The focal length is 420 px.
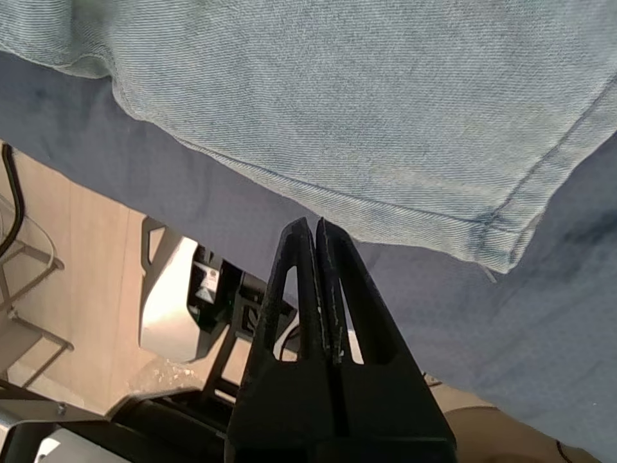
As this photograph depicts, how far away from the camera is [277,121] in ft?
0.64

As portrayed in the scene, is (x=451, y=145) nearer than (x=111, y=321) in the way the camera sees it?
Yes

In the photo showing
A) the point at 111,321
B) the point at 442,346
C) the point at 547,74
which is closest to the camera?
the point at 547,74

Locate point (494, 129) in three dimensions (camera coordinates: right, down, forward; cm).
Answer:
(7.8, -4.3, 18.0)

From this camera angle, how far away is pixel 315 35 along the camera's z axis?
0.18 metres

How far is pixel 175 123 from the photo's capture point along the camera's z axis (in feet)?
0.67

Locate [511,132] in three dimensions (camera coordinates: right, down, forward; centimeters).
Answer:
(8.5, -4.2, 17.9)

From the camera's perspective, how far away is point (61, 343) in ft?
5.60

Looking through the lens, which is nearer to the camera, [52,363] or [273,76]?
[273,76]

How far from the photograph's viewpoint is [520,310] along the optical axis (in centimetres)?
27.6

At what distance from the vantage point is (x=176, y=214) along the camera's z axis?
307 millimetres

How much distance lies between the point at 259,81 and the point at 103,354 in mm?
1795

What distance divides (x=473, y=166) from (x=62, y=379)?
2.24 meters

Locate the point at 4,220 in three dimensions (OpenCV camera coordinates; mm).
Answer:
(-1062, -39, 1357)

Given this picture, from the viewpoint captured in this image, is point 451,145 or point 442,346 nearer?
point 451,145

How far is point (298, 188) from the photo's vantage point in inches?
8.42

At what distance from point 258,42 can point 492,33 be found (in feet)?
0.31

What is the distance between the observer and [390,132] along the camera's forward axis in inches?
7.47

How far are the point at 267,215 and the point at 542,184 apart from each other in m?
0.16

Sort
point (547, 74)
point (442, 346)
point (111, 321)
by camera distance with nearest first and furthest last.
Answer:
1. point (547, 74)
2. point (442, 346)
3. point (111, 321)

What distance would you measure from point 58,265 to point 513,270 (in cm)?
157.3

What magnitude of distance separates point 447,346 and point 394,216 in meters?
0.15

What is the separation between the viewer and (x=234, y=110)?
0.20m
